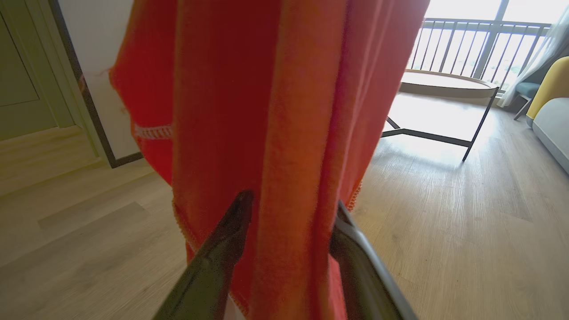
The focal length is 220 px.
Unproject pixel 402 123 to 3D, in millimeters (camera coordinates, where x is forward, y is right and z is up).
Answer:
(1847, 997, 292)

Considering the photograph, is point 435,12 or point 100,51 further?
point 435,12

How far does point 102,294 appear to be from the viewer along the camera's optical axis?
0.593 m

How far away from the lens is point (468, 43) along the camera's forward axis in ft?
8.584

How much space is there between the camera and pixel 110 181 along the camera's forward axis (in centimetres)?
108.7

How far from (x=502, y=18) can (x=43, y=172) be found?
4324mm

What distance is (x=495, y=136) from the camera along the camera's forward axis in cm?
169.1

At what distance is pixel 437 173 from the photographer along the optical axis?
1.207 metres

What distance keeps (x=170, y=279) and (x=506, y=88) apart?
377.3 centimetres

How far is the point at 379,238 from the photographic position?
796 mm

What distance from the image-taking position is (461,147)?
1.496 meters

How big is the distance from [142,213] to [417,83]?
1350mm

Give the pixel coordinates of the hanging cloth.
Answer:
[275, 111]

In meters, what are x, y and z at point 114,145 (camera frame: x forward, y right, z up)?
(1.176, -0.931, 0.072)

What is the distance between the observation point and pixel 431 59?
2.883m

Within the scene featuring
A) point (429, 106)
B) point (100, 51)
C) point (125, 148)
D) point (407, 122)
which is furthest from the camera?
point (429, 106)

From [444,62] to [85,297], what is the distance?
3.848 metres
